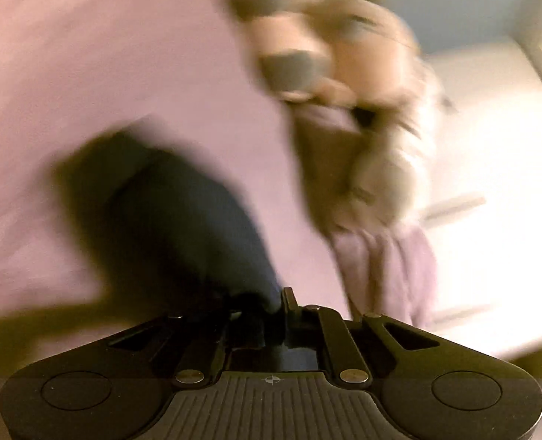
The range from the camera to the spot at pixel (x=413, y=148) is 494 mm.
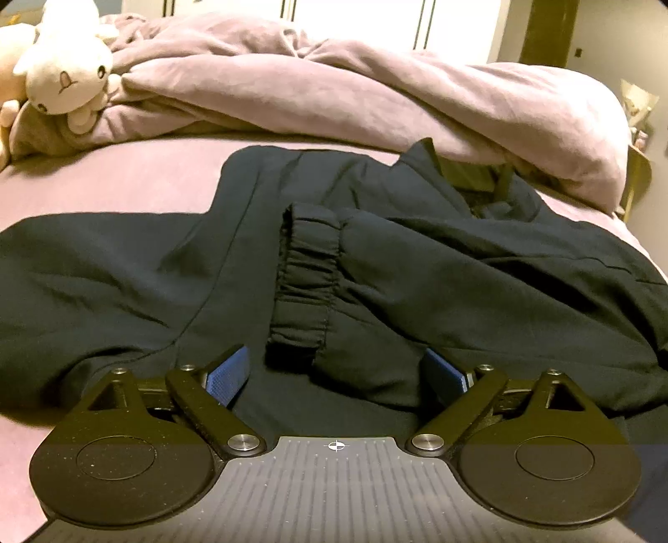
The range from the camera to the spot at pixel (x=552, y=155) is 394 mm.
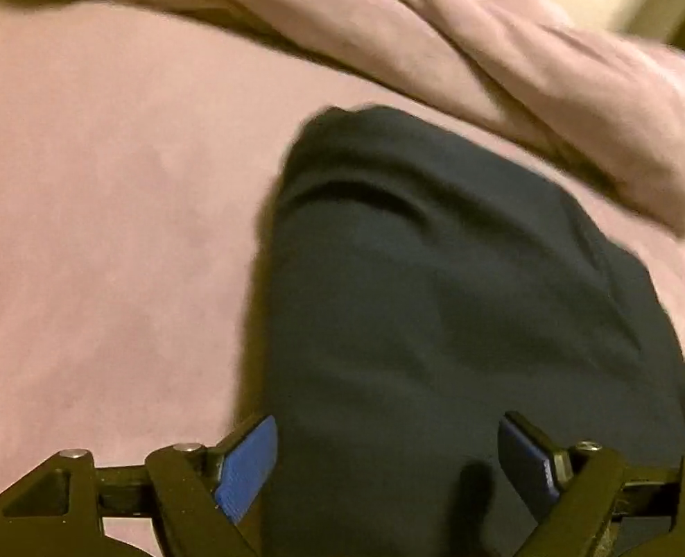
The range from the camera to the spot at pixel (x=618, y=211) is 674 mm.
